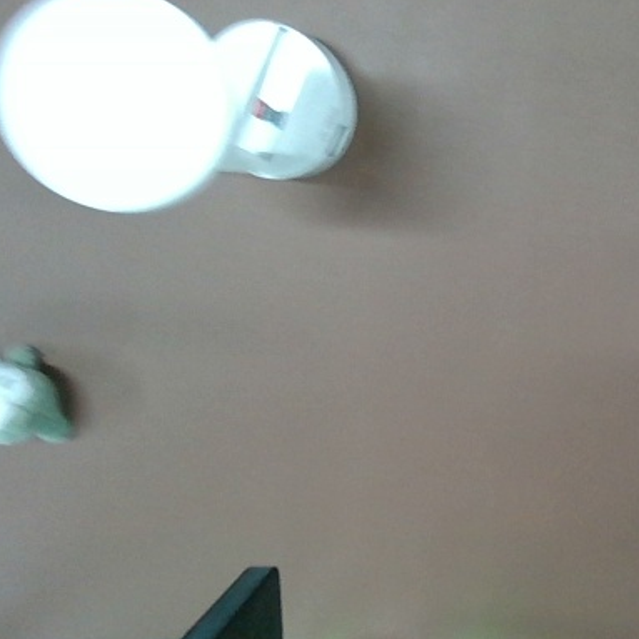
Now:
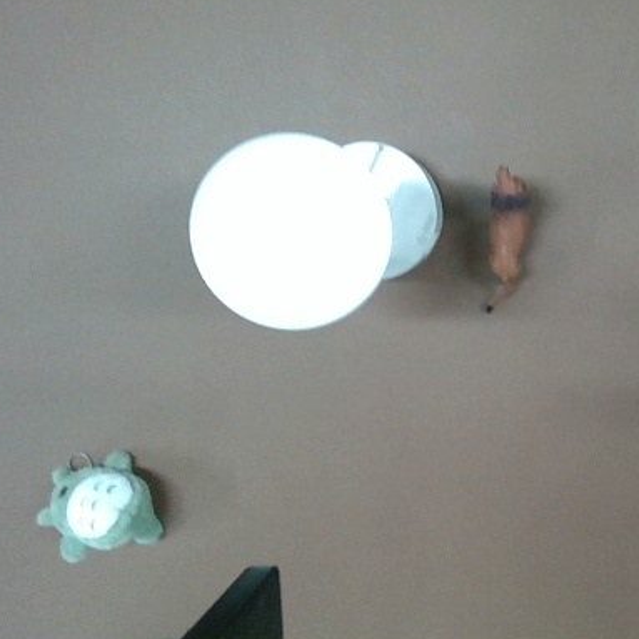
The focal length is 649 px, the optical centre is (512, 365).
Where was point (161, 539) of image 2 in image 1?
[68, 438]
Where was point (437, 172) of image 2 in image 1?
[351, 63]
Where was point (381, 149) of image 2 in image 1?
[282, 30]
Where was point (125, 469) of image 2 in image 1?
[30, 365]
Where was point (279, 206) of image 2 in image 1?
[102, 71]
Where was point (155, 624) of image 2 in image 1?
[68, 523]
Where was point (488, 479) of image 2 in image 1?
[399, 403]
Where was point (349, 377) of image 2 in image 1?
[258, 285]
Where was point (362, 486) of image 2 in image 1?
[271, 400]
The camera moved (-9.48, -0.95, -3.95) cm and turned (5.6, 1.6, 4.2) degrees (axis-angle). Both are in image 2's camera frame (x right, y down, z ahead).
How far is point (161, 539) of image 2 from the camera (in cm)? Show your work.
Same point in image 1: (68, 438)
Lens distortion: small
Without the rotation = (68, 438) rotated by (-5.6, -1.6, -4.2) degrees = (41, 540)
Disparity in x = 41 - 161 = -120 px
Pixels from centre = 41 - 512 = -471 px
Depth = (focal length · move right - pixels from centre · move ahead) / disparity = (649 · (-9.48) - (-471) · (-3.95)) / (-120) = (-6152.52 - 1860.45) / (-120) = -8012.97 / (-120) = 66.8 cm
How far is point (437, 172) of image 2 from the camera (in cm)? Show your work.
Same point in image 1: (351, 63)
Lens distortion: small
Without the rotation = (351, 63) rotated by (-5.6, -1.6, -4.2) degrees = (319, 148)
Disparity in x = 319 - 437 = -118 px
Pixels from centre = 319 - 512 = -193 px
Depth = (focal length · move right - pixels from centre · move ahead) / disparity = (649 · (-9.48) - (-193) · (-3.95)) / (-118) = (-6152.52 - 762.35) / (-118) = -6914.87 / (-118) = 58.6 cm
